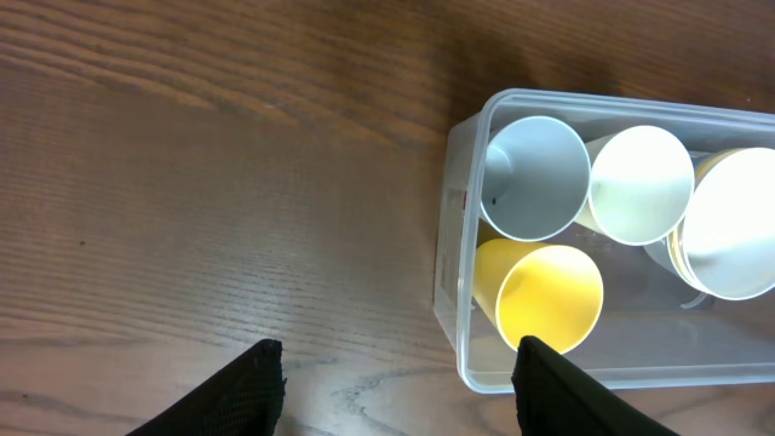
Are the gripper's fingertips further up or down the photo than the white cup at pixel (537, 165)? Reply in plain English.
The gripper's fingertips are further down in the photo.
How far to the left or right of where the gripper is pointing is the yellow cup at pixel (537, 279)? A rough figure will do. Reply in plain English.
For the fingers to line up with the yellow cup at pixel (537, 279), the hand should shift 11 centimeters right.
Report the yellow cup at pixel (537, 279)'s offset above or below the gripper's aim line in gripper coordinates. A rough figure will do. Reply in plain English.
In the gripper's own frame, the vertical correction needed to align with the yellow cup at pixel (537, 279) is 11 centimeters down.
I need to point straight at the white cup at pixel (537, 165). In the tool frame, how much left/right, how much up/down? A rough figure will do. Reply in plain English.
In the gripper frame, pointing the fingers straight at the white cup at pixel (537, 165) calls for a shift of 11 centimeters right and 2 centimeters down.
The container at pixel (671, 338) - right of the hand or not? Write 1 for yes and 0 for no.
1
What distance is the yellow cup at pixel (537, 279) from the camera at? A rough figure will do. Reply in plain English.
The yellow cup at pixel (537, 279) lies at roughly 31 centimeters from the camera.
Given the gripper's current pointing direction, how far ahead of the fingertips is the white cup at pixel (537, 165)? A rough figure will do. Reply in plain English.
The remaining forward travel before the fingers are even with the white cup at pixel (537, 165) is 21 centimeters.
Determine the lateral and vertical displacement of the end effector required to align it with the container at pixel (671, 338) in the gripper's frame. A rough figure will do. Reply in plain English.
To center the container at pixel (671, 338) on the tool axis, the gripper moves 26 centimeters right and 19 centimeters down.
